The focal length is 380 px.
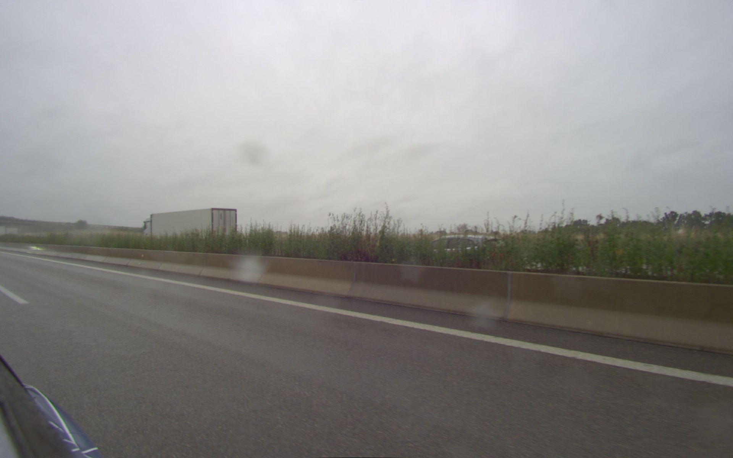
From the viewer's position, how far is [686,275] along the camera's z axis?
563cm

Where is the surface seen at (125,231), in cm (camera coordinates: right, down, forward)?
(-1265, 18, 2051)

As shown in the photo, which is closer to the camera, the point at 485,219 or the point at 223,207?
the point at 485,219

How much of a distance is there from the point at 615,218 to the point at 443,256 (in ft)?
10.3

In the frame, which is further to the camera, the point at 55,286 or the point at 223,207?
the point at 223,207

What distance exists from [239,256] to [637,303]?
11261 mm

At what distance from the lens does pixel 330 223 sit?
10.0 metres

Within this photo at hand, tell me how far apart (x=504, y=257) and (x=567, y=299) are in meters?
1.69

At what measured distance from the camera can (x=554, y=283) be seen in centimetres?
591

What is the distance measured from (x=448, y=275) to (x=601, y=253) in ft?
8.17

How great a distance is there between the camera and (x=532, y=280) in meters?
6.17

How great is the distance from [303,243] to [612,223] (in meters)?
7.77

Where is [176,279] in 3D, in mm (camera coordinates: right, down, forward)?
(-6050, 1669, 12533)

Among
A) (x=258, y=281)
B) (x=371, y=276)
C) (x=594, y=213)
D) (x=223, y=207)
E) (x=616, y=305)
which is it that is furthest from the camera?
(x=223, y=207)

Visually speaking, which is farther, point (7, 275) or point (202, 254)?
point (7, 275)

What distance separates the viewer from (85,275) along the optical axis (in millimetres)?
14643

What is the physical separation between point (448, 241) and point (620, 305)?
346cm

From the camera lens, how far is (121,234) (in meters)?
21.6

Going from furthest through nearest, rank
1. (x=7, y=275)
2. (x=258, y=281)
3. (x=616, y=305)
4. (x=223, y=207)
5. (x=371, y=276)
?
(x=223, y=207) > (x=7, y=275) > (x=258, y=281) > (x=371, y=276) > (x=616, y=305)

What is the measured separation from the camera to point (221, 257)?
12491 millimetres

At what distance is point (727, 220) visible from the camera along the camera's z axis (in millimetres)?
5782

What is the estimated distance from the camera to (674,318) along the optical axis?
16.2ft

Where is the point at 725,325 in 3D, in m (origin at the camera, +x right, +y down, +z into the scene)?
(4.48, 1.16, 4.67)
